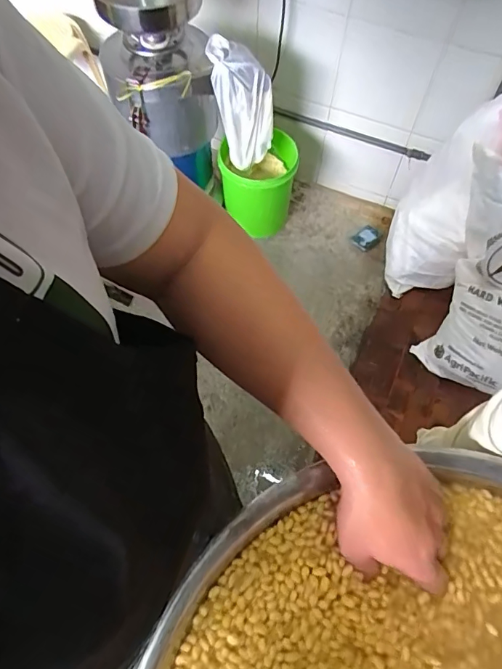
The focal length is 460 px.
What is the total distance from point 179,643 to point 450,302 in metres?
1.304

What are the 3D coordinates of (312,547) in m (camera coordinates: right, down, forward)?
(0.054, 0.188, 0.403)

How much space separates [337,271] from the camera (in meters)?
1.825

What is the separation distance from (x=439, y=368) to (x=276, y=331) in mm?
1146

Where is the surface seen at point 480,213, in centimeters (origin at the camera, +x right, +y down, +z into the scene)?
(61.6, -32.4, 123.4)

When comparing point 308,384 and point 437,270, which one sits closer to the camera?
point 308,384

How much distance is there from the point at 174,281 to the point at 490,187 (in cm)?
107.3

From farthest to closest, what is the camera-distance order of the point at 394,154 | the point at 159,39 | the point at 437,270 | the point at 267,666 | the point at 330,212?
the point at 330,212 → the point at 394,154 → the point at 437,270 → the point at 159,39 → the point at 267,666

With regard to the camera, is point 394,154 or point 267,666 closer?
point 267,666

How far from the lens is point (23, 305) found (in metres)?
0.201

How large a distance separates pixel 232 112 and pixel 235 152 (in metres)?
0.168

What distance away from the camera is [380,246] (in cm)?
185.1

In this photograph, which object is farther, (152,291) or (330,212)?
(330,212)

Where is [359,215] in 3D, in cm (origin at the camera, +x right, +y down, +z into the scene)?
(45.3, -49.6, 192.6)

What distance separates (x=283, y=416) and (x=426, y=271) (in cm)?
128.4

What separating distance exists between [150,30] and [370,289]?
3.544ft

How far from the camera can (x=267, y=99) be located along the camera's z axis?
1.494m

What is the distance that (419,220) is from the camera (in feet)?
4.808

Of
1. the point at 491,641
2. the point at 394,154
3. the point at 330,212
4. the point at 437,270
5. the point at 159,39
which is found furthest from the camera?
the point at 330,212

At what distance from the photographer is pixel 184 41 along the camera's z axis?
4.445ft

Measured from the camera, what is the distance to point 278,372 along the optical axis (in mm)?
380

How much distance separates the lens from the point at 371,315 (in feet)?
5.633

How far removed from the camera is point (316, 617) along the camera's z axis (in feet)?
1.241
